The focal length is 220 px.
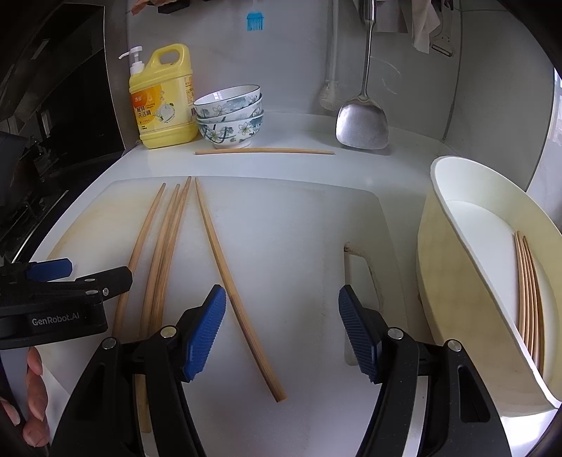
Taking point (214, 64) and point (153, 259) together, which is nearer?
point (153, 259)

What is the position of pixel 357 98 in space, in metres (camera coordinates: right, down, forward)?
(0.132, -0.249, 0.305)

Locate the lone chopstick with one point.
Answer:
(229, 284)

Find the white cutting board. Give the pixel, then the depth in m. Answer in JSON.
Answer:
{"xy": [299, 218], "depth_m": 0.197}

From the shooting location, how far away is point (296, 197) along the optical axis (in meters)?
0.220

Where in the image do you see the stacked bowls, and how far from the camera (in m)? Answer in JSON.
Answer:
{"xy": [230, 116], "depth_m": 0.283}

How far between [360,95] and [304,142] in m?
0.141

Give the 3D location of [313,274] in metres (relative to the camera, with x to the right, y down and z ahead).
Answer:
(0.023, 0.025, 0.155)

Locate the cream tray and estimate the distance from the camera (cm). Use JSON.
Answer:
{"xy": [453, 267], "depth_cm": 9.1}

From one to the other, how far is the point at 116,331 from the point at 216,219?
13.3cm

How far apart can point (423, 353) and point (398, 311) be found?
0.249 feet

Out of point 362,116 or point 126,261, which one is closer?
point 126,261

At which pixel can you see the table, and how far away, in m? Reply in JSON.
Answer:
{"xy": [316, 169], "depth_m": 0.291}

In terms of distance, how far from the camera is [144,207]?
21.3 centimetres

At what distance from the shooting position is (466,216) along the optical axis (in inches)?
7.42

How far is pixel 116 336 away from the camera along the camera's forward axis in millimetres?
110

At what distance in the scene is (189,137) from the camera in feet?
1.268

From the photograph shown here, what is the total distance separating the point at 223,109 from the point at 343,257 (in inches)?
10.67

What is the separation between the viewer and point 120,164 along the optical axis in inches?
14.08

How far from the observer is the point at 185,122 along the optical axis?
1.166 ft

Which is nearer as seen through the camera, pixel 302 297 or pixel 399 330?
pixel 399 330

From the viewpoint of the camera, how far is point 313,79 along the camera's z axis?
13.30 inches
